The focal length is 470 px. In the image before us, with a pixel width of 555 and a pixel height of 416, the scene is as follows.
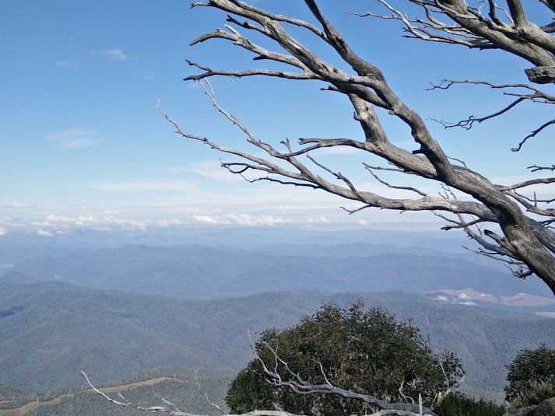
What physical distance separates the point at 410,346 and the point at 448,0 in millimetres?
10827

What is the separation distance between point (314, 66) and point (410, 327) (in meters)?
11.9

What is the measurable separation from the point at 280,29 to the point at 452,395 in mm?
7767

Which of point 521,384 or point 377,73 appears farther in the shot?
point 521,384

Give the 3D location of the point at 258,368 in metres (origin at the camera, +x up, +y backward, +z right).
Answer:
(-4.60, -13.62, -0.55)

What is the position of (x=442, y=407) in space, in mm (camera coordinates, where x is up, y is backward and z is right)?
(-3276, -7730, 2712)

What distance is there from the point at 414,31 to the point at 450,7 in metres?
1.08

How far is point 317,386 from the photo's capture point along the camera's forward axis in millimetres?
5457

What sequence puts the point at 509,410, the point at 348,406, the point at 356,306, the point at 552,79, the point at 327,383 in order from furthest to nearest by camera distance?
the point at 356,306 → the point at 348,406 → the point at 509,410 → the point at 327,383 → the point at 552,79

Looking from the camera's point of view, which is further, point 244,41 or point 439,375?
point 439,375

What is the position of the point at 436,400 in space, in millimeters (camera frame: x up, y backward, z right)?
(-3079, -7558, 2553)

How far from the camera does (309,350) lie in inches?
549

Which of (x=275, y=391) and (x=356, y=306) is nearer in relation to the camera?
(x=275, y=391)

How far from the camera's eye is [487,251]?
228 inches

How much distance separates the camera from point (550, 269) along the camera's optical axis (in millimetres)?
4396

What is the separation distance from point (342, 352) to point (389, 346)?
131 centimetres

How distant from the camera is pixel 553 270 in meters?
4.42

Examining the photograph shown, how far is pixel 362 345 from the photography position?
13.4 m

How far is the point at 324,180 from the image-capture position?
14.2 ft

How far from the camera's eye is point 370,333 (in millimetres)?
13961

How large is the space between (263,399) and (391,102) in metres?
11.8

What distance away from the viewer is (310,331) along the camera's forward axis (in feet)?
48.6

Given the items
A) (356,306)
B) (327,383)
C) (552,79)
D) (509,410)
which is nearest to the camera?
(552,79)
